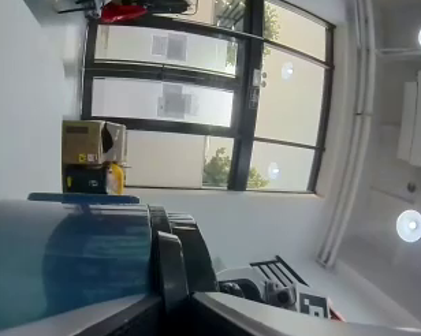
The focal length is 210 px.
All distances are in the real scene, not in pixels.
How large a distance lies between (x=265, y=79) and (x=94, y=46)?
2879 millimetres

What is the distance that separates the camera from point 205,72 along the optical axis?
128.20 inches

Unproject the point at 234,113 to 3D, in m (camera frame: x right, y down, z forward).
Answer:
(0.415, -0.924, 3.528)

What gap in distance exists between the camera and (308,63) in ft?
12.78

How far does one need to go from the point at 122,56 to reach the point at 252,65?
2.12 metres

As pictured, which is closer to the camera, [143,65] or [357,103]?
[143,65]

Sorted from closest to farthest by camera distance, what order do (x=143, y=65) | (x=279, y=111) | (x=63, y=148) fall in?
(x=63, y=148)
(x=143, y=65)
(x=279, y=111)

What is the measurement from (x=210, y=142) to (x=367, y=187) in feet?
12.67

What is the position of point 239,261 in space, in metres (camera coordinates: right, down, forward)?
(0.582, 1.731, 3.609)

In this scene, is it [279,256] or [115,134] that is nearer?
[115,134]

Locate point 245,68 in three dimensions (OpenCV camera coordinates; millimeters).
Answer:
(621, -1705, 3442)

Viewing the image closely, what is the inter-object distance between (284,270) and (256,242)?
0.79 metres

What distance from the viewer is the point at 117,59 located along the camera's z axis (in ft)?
9.12

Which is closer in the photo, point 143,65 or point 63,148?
point 63,148

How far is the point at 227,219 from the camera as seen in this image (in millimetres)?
3552

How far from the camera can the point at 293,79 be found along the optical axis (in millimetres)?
3818

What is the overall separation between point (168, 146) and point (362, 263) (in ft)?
15.37

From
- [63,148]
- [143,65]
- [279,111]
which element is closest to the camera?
[63,148]

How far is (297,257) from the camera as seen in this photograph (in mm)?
4220

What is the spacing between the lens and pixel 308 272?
147.99 inches

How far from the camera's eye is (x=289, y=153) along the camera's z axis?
403.2 cm

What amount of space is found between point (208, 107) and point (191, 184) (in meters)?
1.34

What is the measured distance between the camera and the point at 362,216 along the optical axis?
14.457 feet
